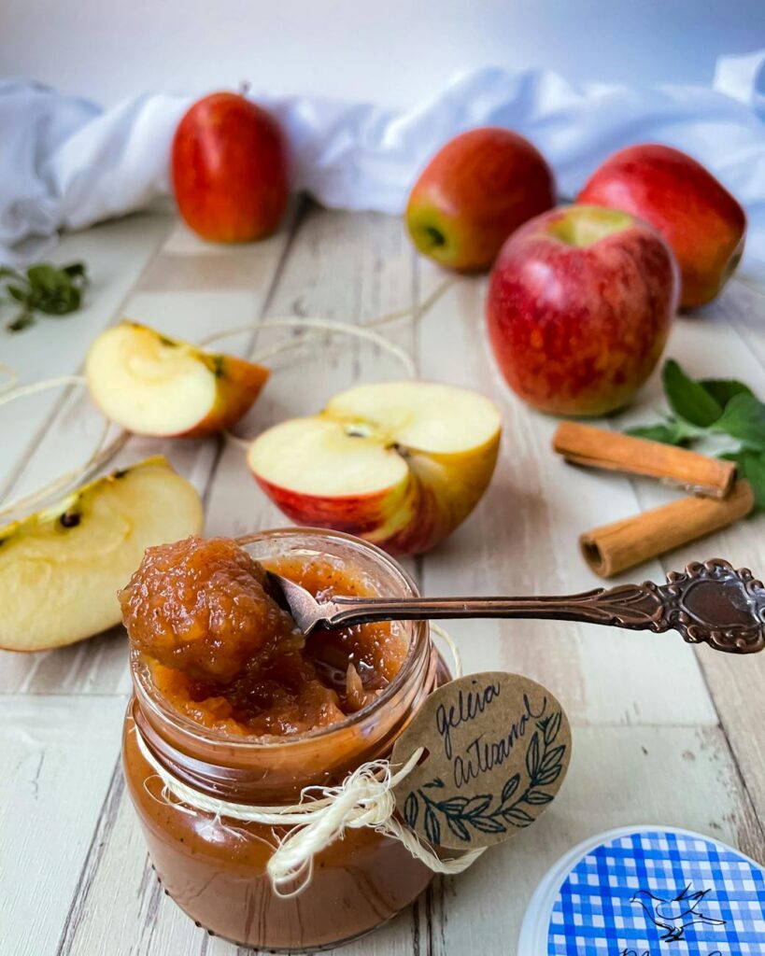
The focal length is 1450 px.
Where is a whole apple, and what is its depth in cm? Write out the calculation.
Position in the image: (580, 309)
Edges: (548, 410), (613, 209)
Apparent size = √((613 - 548)² + (410 - 209)²) = 211 px
Real size ≈ 6.9 cm
Distance = focal length × real size / apparent size = 1450 × 6.9 / 211 = 47.4 cm
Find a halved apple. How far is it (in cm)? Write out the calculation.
Position in the image: (384, 463)
Edges: (255, 478), (496, 449)
Apparent size = √((496 - 255)² + (478 - 449)²) = 243 px
Real size ≈ 6.9 cm
Distance = focal length × real size / apparent size = 1450 × 6.9 / 243 = 41.2 cm
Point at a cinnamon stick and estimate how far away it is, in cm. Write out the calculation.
Position in the image: (644, 458)
Edges: (555, 435), (732, 481)
Apparent size = √((732 - 555)² + (481 - 435)²) = 183 px
Real size ≈ 5.7 cm
Distance = focal length × real size / apparent size = 1450 × 5.7 / 183 = 45.2 cm
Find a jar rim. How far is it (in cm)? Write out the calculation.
Position in the image: (323, 730)
Edges: (174, 727), (415, 590)
Apparent size = √((415 - 174)² + (727 - 590)²) = 277 px
Real size ≈ 5.7 cm
Distance = focal length × real size / apparent size = 1450 × 5.7 / 277 = 29.8 cm
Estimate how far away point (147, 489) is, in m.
0.41
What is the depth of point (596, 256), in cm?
46.9
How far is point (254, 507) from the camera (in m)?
0.44
